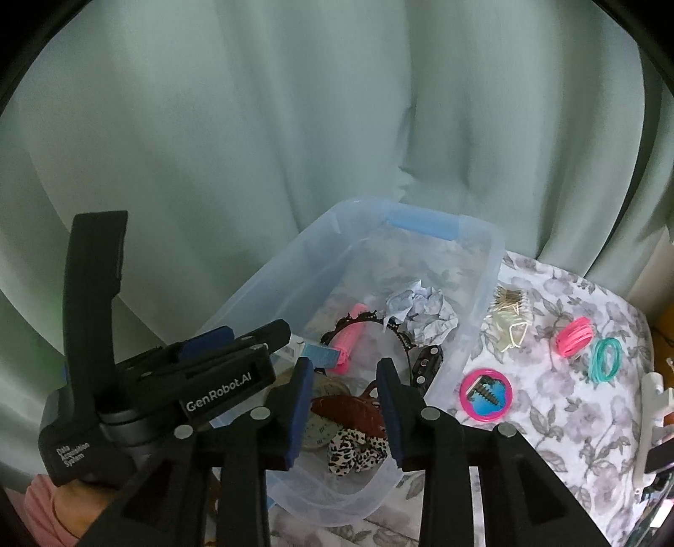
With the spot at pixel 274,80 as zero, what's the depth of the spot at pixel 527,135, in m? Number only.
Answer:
-0.040
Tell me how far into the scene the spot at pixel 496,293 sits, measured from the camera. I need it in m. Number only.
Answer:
0.345
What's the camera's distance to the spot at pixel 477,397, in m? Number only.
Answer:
0.270
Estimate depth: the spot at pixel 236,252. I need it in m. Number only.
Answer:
0.349
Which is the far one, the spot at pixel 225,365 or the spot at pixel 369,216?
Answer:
spot at pixel 369,216
